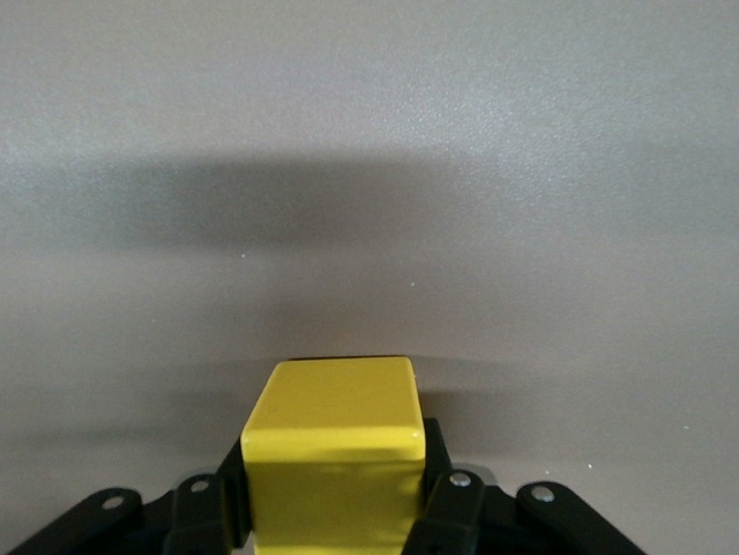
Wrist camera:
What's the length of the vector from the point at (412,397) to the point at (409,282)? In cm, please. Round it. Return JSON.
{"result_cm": 4}
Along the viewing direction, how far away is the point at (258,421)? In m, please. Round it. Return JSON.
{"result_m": 0.12}
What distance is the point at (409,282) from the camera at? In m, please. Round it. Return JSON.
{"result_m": 0.16}
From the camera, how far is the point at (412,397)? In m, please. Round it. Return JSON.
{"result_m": 0.13}
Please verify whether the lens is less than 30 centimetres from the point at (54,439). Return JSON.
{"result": true}
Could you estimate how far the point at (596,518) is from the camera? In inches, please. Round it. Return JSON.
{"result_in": 4}
